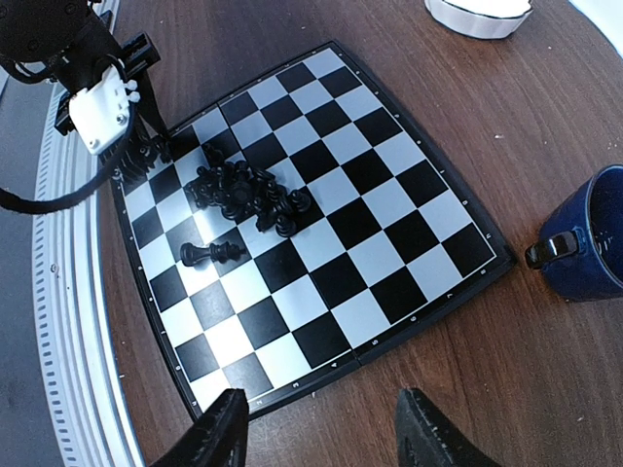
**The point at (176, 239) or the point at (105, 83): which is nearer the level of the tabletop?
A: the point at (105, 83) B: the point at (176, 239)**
B

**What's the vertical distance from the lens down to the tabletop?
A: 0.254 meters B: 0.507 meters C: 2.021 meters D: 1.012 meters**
A

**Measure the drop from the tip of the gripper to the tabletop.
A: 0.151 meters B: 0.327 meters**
A

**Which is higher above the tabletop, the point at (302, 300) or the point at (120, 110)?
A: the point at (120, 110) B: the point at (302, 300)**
A

